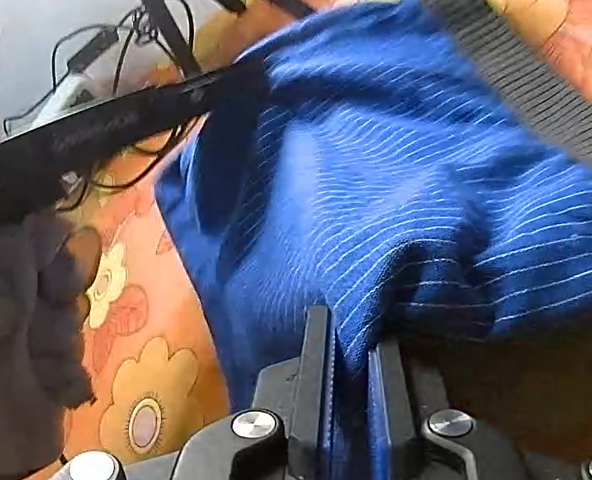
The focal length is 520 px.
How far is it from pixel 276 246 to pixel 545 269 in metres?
0.090

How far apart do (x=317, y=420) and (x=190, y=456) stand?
0.022m

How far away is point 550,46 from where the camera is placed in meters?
0.204

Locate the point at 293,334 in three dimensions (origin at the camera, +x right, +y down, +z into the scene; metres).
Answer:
(-0.001, 0.029, 0.160)

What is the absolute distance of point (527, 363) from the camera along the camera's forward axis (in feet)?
0.520

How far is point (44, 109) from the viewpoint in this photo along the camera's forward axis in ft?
1.657

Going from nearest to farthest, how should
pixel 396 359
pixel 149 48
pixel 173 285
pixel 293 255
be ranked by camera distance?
pixel 396 359
pixel 293 255
pixel 173 285
pixel 149 48

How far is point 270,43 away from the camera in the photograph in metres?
0.229

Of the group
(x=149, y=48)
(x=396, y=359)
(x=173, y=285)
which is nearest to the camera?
(x=396, y=359)

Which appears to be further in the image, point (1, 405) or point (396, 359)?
point (1, 405)

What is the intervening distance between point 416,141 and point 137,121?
94 millimetres

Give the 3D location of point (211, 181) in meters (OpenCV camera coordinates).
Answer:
(-0.036, -0.024, 0.218)

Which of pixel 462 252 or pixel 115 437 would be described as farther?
pixel 115 437

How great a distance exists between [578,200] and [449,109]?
0.240 feet

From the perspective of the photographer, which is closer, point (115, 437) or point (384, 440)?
point (384, 440)

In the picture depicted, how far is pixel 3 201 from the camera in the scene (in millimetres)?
150

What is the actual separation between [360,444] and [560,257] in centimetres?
6.9

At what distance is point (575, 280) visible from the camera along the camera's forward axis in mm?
115

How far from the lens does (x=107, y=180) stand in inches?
18.55

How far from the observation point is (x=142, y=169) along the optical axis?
0.426 m

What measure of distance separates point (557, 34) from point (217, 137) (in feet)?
0.532

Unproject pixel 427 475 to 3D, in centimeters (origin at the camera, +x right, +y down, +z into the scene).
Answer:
(2.0, 3.7, 7.4)

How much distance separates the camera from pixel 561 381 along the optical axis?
148mm
